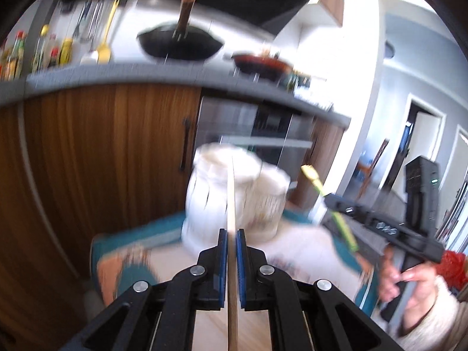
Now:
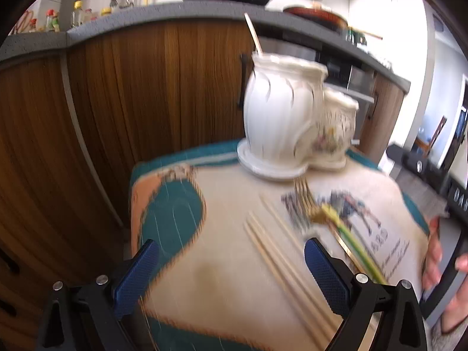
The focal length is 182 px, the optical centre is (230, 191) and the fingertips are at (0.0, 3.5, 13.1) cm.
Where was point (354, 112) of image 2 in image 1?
[283, 194]
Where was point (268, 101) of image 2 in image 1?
[206, 208]
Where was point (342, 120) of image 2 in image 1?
[273, 202]
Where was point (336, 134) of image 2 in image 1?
[267, 214]
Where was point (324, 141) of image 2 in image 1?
[256, 221]
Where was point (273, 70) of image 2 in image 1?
[212, 181]
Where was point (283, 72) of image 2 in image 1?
[219, 184]
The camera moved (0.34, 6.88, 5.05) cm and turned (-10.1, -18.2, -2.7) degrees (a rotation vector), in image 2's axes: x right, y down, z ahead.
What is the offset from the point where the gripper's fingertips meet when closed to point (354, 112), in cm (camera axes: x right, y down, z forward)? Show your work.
Match in image 1: (283, 194)
Lens distortion: too large to triangulate
Estimated depth ≈ 18.6 cm
Right of the camera ≈ 16.7 cm
Down from the camera ≈ -10.6 cm
From the fingertips = (right, down, depth) - fingertips = (16.7, -10.6, 18.6) - (0.0, 3.5, 13.1) = (16.7, -14.1, 5.5) cm
Would closing now pinch that exact spot? no
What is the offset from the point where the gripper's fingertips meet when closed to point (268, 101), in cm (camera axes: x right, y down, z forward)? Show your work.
Match in image 1: (206, 208)
Lens distortion: too large to triangulate
Estimated depth ≈ 16.1 cm
Right of the camera ≈ 3.7 cm
Down from the camera ≈ -8.8 cm
From the fingertips = (right, down, depth) - fingertips = (3.7, -8.8, 16.1) - (0.0, 3.5, 13.1) = (3.7, -12.3, 3.0) cm
Would closing now pinch that exact spot? no
